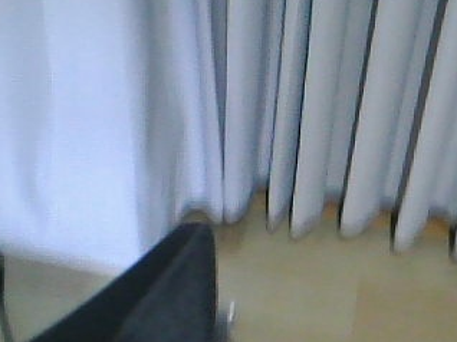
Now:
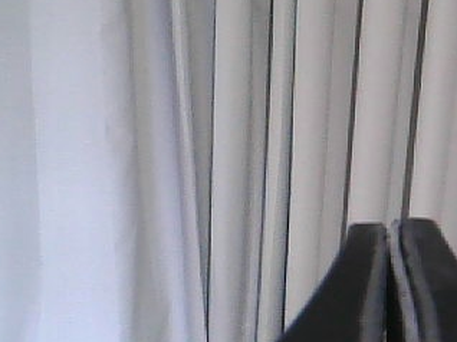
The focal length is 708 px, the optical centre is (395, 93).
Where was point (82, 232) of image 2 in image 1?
[92, 56]
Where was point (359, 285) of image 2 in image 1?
on the gripper
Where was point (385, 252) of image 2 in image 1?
on the gripper
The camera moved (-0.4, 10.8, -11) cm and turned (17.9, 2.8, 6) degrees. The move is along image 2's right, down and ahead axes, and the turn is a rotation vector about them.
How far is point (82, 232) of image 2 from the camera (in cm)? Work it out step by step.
Match in image 1: (92, 56)
Lens distortion: small
Corrected for the turn = (92, 56) rotated by (-17.9, -2.8, -6) degrees = (46, 320)
Disparity in y = 320 - 232 = 88 px
Pixels from centre = 320 - 93 = 227 px
Depth = (focal length * move down - pixels from centre * move ahead) / disparity = (708 * 10.8 - 227 * (-11)) / 88 = (7646.4 - (-2497)) / 88 = 10143.4 / 88 = 115.3 cm
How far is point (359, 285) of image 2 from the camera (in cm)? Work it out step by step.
Match in image 1: it moves with the camera, so can't triangulate
Depth by eye: about 8.1 cm
